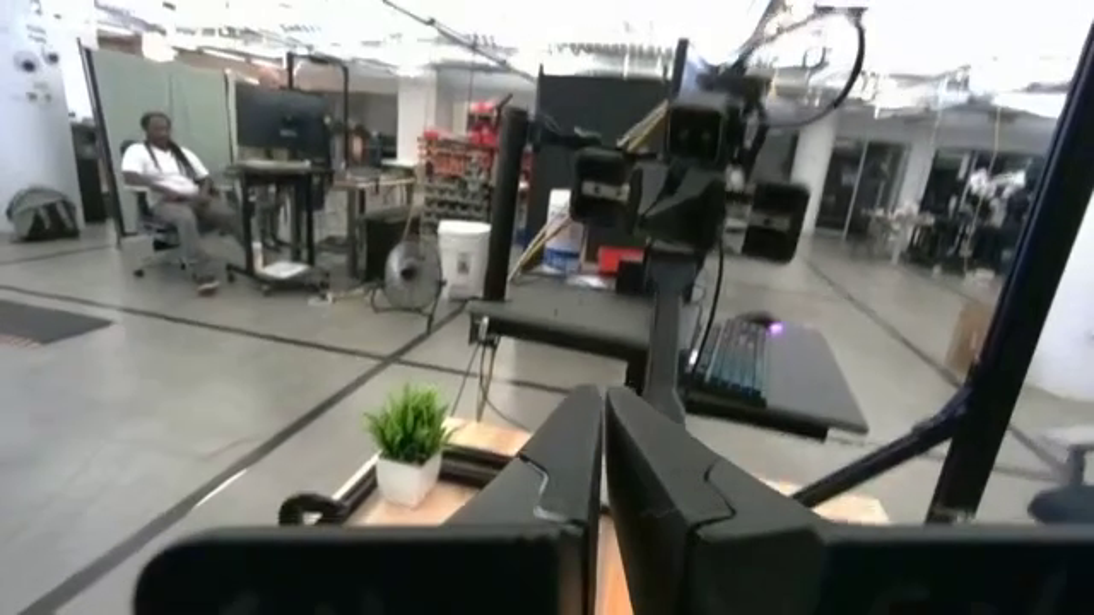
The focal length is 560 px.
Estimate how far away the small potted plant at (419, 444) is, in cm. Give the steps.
Physical span ≈ 8.4 cm
Edge pixels: (380, 450), (446, 440)
Span in pixels = √((446 − 380)² + (450 − 440)²) = 67 px
Distance = focal length × physical span / span in pixels = 560 × 8.4 / 67 = 70.2 cm
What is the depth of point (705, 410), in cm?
98.1
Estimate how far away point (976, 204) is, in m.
4.38
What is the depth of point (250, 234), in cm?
398.5
